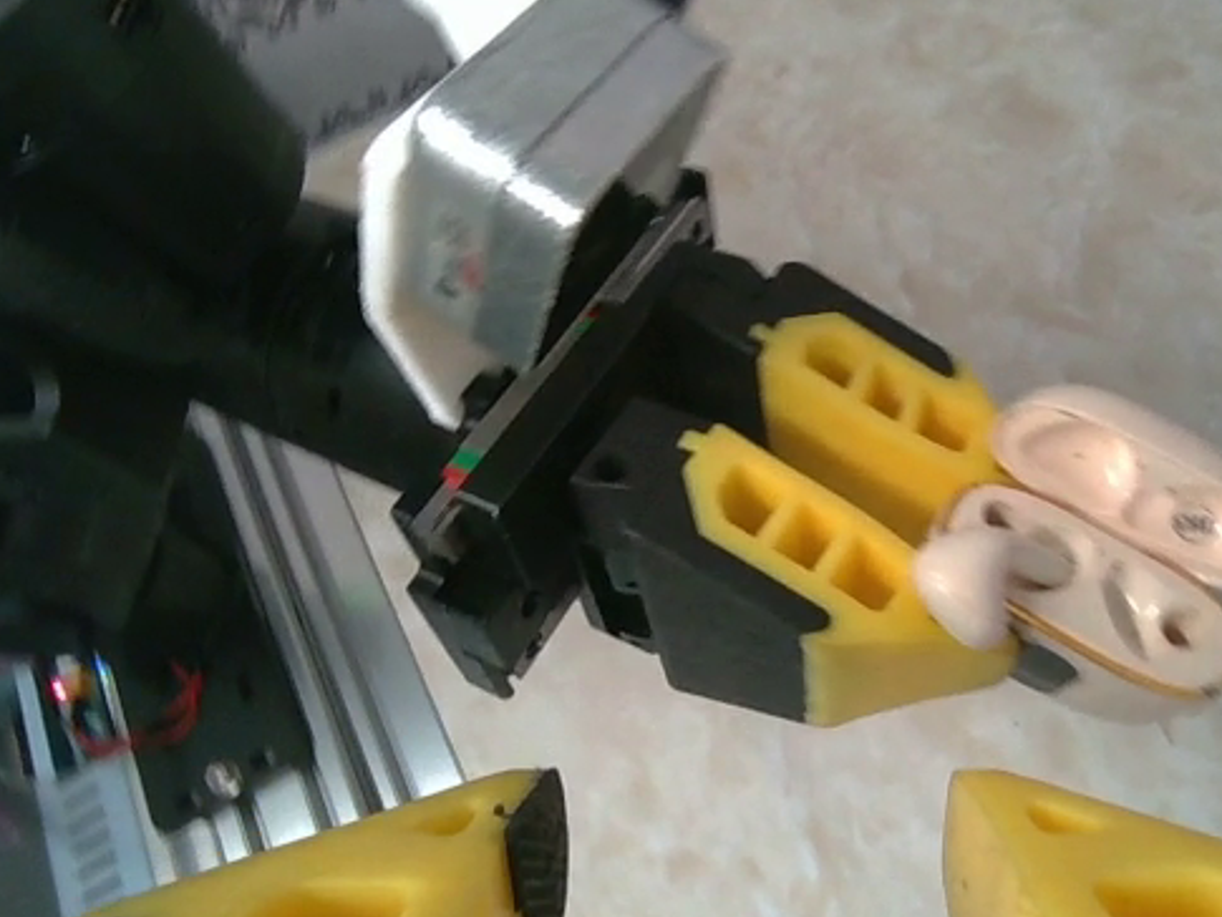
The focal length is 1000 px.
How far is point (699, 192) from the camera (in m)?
0.210
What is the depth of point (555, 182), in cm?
11.5
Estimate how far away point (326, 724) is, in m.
0.448
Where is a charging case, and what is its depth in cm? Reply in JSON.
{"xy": [1145, 520], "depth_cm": 17.1}
